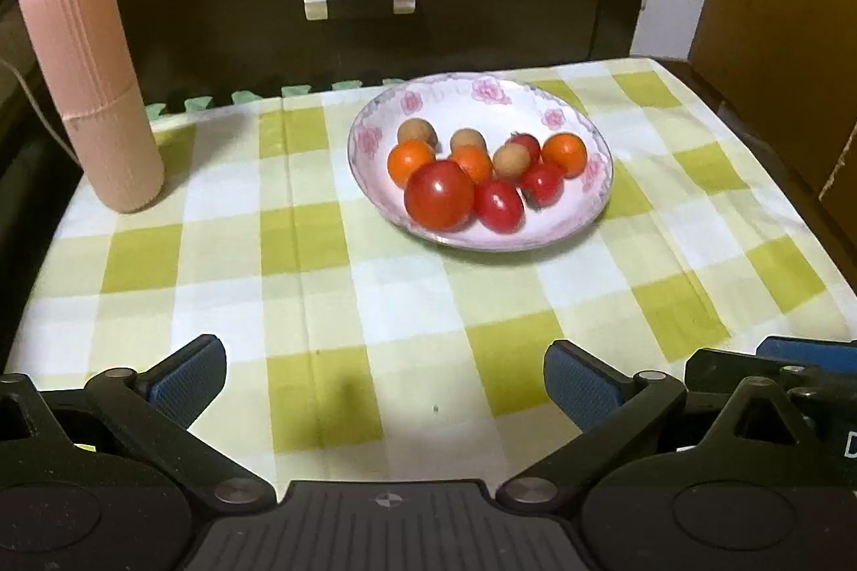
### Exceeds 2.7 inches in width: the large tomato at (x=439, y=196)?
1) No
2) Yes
1

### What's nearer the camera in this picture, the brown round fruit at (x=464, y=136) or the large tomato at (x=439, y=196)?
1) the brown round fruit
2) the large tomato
2

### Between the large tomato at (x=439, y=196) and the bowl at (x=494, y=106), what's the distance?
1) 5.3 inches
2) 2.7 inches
1

